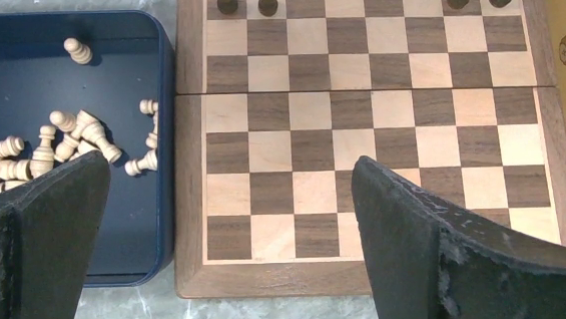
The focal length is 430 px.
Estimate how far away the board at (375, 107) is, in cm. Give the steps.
True size ~ 28.5 cm
Endpoints: (177, 112), (558, 103)
Apparent size = sqrt((558 - 177)**2 + (112 - 103)**2) = 381 px
Distance = focal length * true size / apparent size = 430 * 28.5 / 381 = 32.2 cm
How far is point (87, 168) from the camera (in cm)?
13.0
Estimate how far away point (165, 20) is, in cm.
36.3
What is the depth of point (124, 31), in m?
0.338
